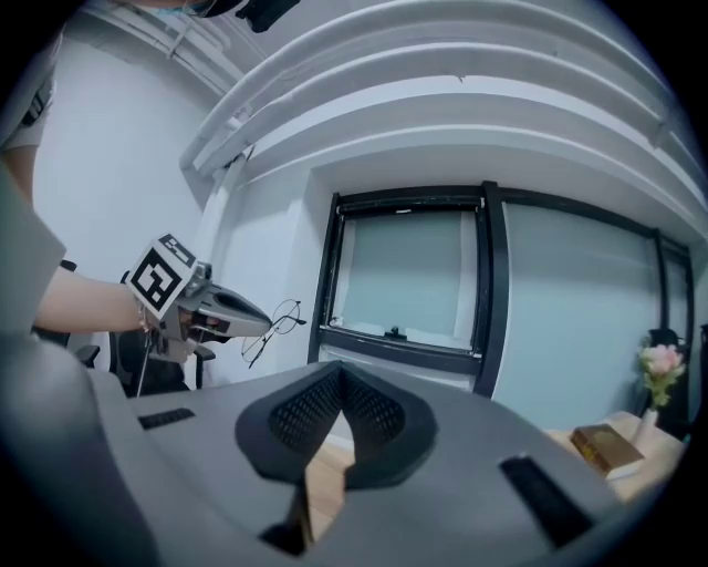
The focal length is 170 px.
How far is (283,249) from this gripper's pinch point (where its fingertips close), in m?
0.751

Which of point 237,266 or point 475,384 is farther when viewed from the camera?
point 237,266

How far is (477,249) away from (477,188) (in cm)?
33.2

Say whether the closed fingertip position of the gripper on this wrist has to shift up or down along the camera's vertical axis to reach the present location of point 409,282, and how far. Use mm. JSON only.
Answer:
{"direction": "up", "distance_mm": 48}

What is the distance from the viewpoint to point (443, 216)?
31.76 inches

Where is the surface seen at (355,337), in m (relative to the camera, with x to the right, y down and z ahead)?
(0.028, 0.290, 0.851)

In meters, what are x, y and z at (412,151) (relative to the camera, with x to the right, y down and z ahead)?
(0.270, -0.572, 0.595)

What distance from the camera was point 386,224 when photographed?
93.9 cm

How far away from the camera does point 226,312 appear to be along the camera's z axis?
0.588 ft

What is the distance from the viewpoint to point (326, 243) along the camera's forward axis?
96.6 centimetres

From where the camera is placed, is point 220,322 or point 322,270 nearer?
point 220,322

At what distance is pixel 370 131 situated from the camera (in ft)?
2.249

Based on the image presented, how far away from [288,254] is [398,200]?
0.641m

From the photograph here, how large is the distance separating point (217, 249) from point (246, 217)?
0.359 m

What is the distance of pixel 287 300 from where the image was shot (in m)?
0.737

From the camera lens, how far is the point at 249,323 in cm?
19.5

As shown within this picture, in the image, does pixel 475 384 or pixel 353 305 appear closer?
pixel 475 384

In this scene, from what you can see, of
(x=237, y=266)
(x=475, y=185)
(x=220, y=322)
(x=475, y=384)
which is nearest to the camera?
(x=220, y=322)

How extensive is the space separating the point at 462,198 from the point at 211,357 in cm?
145.3

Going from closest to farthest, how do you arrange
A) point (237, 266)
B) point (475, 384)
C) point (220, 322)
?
point (220, 322), point (475, 384), point (237, 266)

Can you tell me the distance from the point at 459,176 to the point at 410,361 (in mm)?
952

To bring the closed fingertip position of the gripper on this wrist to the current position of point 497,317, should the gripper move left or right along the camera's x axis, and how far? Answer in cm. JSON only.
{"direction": "right", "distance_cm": 62.3}

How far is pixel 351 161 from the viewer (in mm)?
713

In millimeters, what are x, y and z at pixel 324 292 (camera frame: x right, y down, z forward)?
(-146, 62, 941)

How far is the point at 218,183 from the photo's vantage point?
3.023 ft

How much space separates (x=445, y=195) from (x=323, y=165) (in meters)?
0.655

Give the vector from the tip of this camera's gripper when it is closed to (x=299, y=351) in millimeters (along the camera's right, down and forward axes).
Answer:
(-264, 317, 722)
